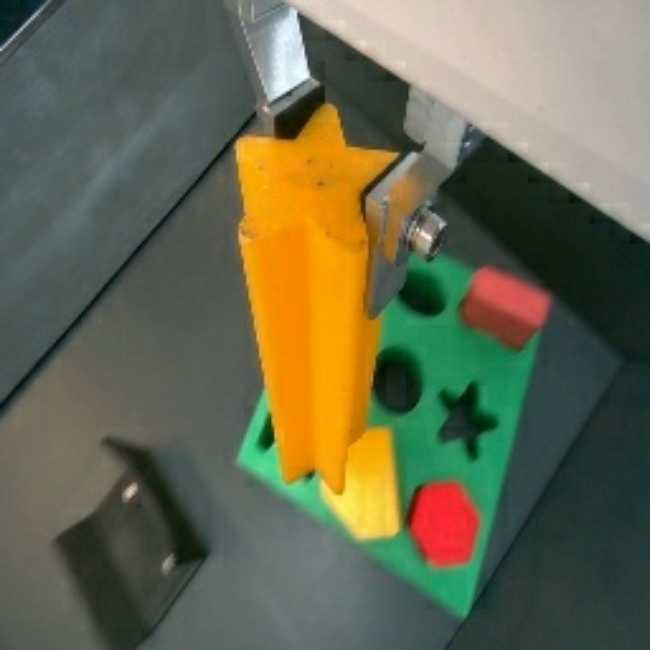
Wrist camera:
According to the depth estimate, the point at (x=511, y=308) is 33.7 cm from the camera.
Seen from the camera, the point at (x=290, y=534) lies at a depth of 41.1 cm.
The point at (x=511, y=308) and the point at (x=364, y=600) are 25.0 cm apart.
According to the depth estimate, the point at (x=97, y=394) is 48.2 cm from the camera.
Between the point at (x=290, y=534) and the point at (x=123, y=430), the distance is 22.1 cm.
